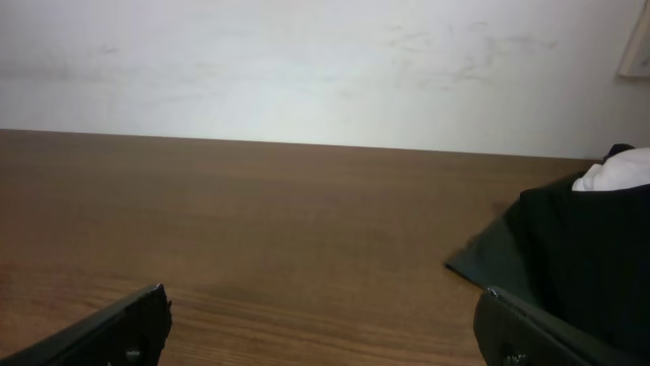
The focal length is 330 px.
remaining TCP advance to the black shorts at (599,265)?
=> Approx. 189 millimetres
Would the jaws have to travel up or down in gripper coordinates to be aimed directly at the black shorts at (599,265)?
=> Down
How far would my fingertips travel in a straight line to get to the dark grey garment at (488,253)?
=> Approx. 325 millimetres
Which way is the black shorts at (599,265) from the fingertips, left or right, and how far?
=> 273 millimetres right
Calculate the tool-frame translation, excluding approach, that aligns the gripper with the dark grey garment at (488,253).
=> 181 millimetres right, 150 millimetres down
